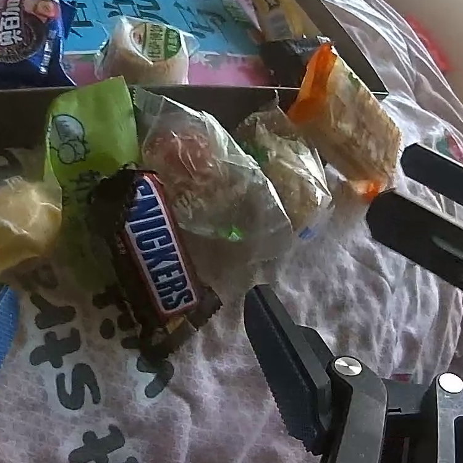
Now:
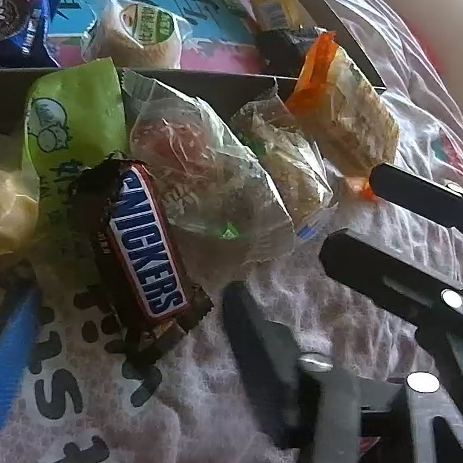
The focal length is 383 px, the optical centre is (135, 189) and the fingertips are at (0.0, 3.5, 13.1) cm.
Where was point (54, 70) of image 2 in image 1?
[70, 89]
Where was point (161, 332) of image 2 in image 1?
[172, 328]
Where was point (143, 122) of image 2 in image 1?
[154, 135]
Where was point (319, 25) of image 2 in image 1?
[323, 33]
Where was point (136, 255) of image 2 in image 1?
[149, 256]
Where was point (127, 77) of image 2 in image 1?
[137, 94]
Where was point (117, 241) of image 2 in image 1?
[132, 243]
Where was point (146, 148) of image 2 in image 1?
[157, 158]
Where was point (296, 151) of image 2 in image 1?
[297, 158]
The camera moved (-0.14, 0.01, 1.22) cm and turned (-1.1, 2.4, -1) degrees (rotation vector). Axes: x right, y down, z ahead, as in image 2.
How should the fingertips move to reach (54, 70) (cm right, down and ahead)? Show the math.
Match in image 1: (70, 89)
Lens distortion: small
With the camera's turn undone = (70, 89) rotated by (1.1, -2.4, 1) degrees = (55, 79)
Disparity in y = 79 − 70 = 9 px, too small to triangulate
Estimated depth ≈ 12.7 cm
Right of the camera ≈ -2.8 cm
Down from the camera ≈ -4.1 cm
From the fingertips = (right, down, depth) − fingertips = (-2.8, -4.1, 12.7) − (0.0, 3.5, 13.1) = (-2.8, -7.6, -0.4) cm
Is that point where the fingertips would close? no
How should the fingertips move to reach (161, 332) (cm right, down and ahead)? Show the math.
Match in image 1: (172, 328)
Lens distortion: small
With the camera's turn undone = (172, 328) rotated by (1.1, -2.4, 1) degrees = (153, 320)
Disparity in y = 320 − 332 = -12 px
Pixels from centre = 320 − 189 = 131 px
Depth = (focal length × move down − pixels from centre × move ahead) ÷ disparity = (383 × 0.01 − 131 × 1.22) ÷ (-12) = (3.83 − 159.82) ÷ (-12) = -155.99 ÷ (-12) = 13.0 cm
Right of the camera ≈ 0.9 cm
Down from the camera ≈ 5.1 cm
From the fingertips = (right, down, depth) − fingertips = (0.9, 5.1, 13.0) − (0.0, 3.5, 13.1) = (0.9, 1.6, -0.1) cm
Is that point where the fingertips would close? maybe
